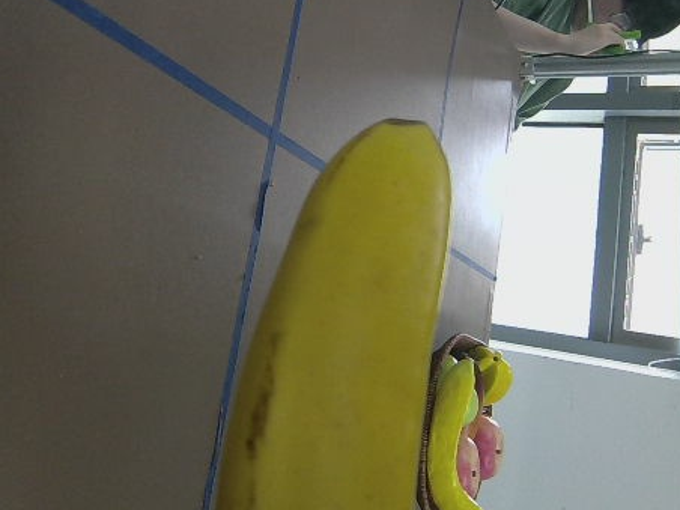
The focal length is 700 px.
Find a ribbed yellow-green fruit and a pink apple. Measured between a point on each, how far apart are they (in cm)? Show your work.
Ribbed yellow-green fruit: at (321, 452), depth ≈ 13.5 cm
Pink apple: at (488, 435), depth ≈ 89.4 cm
Gap in the image plane ≈ 40.1 cm
Depth gap = 89.4 − 13.5 = 75.9 cm
Distance = √(gap in the image plane² + depth gap²) = √(40.1² + 75.9²) = 85.8 cm
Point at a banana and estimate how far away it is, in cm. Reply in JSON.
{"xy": [455, 387], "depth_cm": 77.9}
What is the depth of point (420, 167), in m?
0.175
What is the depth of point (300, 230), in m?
0.170
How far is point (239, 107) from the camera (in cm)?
50.3
